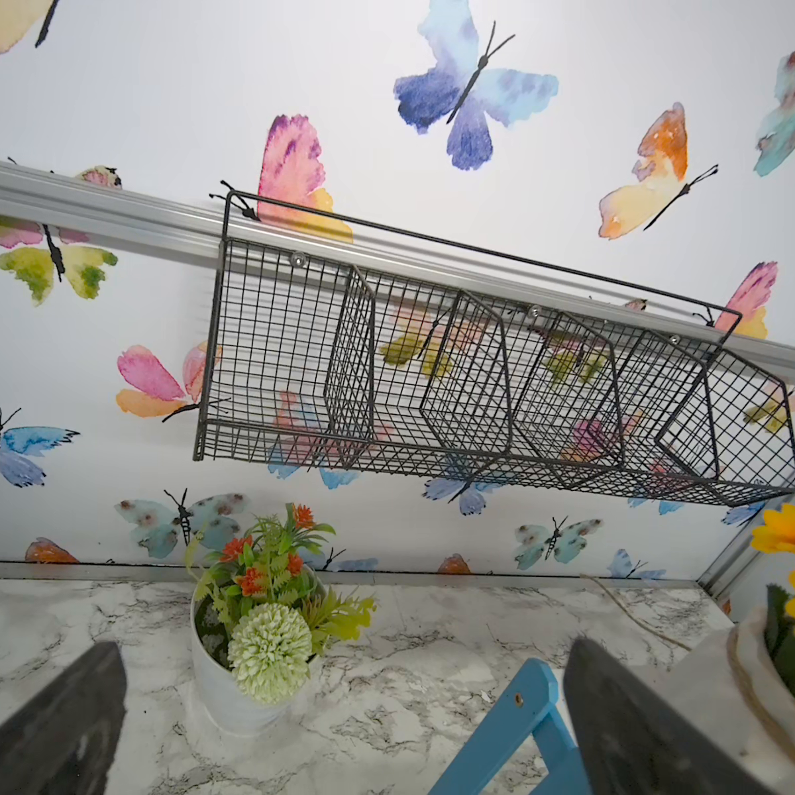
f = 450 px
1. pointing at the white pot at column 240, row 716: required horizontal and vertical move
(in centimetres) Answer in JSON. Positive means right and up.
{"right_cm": -8.5, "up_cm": -32.1}
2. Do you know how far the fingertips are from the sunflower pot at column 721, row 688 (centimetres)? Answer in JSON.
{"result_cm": 19.3}
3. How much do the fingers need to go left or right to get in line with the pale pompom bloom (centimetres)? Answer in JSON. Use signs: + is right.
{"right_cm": -4.9}
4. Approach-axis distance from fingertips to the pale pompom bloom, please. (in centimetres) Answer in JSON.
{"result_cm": 16.0}
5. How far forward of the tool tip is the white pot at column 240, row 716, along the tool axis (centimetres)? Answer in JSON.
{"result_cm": 17.3}
